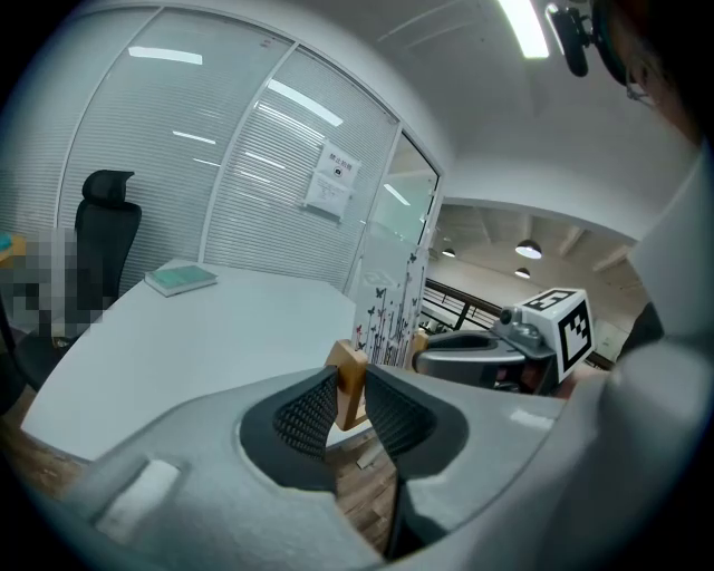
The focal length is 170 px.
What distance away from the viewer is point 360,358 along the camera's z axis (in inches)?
4.20

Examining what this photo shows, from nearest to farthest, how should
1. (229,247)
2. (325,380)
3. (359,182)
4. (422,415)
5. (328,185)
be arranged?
1. (422,415)
2. (325,380)
3. (229,247)
4. (328,185)
5. (359,182)

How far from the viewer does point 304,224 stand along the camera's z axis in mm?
1112

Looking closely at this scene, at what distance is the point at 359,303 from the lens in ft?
0.37

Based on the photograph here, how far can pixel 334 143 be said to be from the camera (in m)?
1.02

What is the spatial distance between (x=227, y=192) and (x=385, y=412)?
1.18 meters

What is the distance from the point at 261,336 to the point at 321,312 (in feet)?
1.05

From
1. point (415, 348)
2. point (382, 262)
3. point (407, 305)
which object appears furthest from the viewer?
point (415, 348)

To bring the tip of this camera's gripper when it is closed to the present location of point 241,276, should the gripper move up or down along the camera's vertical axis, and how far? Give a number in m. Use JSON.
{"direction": "up", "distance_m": 0.094}

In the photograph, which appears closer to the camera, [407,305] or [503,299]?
[407,305]

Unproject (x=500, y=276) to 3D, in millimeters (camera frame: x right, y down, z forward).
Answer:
(4398, -224, 4183)

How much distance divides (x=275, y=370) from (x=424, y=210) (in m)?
2.26

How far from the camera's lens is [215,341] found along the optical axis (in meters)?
0.34

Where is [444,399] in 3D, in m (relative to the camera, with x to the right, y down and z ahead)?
(0.040, 0.053, 0.062)

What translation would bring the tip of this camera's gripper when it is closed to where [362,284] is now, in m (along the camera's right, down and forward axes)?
(-0.003, -0.052, 0.003)

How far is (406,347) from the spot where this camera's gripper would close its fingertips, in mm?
49

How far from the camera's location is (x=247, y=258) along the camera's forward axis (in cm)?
95.1

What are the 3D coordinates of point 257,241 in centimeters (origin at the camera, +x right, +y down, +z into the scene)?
(-61.9, -26.6, 96.1)

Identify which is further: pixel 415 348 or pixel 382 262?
pixel 415 348

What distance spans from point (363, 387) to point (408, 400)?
0.148ft

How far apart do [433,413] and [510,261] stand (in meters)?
5.96

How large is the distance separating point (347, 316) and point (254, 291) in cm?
44.5

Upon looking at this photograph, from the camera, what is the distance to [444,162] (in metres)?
1.80

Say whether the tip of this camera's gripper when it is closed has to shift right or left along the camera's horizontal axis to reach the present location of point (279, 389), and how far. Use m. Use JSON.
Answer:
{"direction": "left", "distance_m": 0.047}

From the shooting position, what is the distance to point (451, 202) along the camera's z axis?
6.703 feet

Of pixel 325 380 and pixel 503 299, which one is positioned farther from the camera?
pixel 503 299

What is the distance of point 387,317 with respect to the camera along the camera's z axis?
0.13 meters
